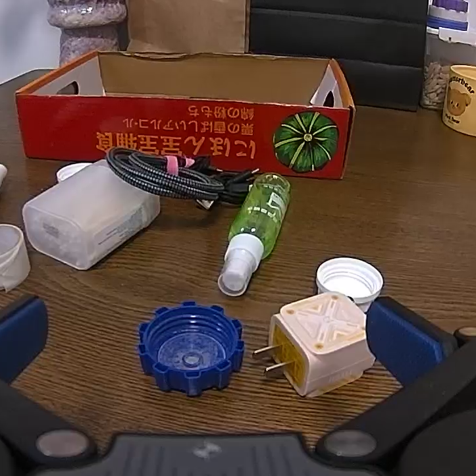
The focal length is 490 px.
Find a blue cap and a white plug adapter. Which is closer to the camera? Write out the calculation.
Blue cap: at (191, 348), depth ≈ 24.2 cm
White plug adapter: at (323, 345), depth ≈ 21.4 cm
Depths: 21.4 < 24.2
Answer: white plug adapter
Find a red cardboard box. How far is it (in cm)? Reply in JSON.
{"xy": [185, 134], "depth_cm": 44.8}
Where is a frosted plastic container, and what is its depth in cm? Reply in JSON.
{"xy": [89, 213], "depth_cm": 31.8}
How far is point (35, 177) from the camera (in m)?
0.450
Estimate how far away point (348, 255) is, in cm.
33.7
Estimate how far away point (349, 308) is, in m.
0.239
